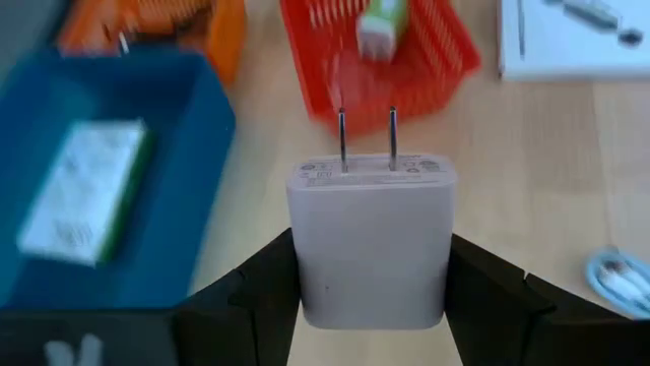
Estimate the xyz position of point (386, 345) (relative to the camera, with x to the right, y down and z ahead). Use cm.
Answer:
(3.7, 9.9, 20.5)

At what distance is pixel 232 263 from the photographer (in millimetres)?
244

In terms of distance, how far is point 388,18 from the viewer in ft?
0.848

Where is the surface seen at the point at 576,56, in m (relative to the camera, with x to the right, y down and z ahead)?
(0.182, -0.095, 0.239)

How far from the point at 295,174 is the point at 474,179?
189mm

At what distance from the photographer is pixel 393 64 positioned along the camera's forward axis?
0.281m

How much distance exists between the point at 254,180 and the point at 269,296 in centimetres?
20.7

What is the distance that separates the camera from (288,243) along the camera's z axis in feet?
0.295

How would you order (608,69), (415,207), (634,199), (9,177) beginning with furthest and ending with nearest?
(9,177) → (608,69) → (634,199) → (415,207)

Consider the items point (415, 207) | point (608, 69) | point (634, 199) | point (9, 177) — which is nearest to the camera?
point (415, 207)

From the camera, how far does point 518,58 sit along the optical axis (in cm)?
24.7

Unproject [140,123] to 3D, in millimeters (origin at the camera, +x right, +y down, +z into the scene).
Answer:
(-180, -60, 313)

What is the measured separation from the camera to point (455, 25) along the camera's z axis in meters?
0.217

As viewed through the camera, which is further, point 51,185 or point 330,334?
point 51,185

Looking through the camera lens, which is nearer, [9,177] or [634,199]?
[634,199]

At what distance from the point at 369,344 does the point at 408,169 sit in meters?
0.164

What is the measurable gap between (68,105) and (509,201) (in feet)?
1.273

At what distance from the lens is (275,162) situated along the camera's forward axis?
0.888 ft

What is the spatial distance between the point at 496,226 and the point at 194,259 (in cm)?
21.7

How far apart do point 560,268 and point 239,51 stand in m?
0.319

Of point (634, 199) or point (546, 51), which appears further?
point (546, 51)

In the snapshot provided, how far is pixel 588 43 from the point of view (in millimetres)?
240

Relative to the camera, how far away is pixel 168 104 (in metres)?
0.310
